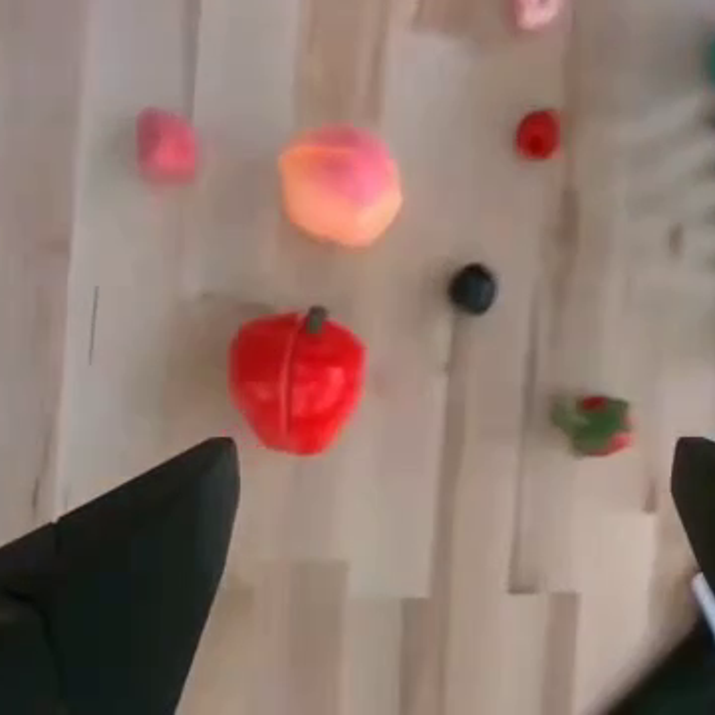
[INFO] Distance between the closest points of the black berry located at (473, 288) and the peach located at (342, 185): 0.044 m
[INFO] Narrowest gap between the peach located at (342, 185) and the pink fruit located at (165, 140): 0.038 m
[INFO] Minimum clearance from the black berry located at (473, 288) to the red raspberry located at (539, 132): 0.064 m
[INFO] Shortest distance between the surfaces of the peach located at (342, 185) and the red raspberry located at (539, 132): 0.076 m
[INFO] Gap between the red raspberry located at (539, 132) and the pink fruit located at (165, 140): 0.154 m
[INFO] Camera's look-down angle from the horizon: 79 degrees
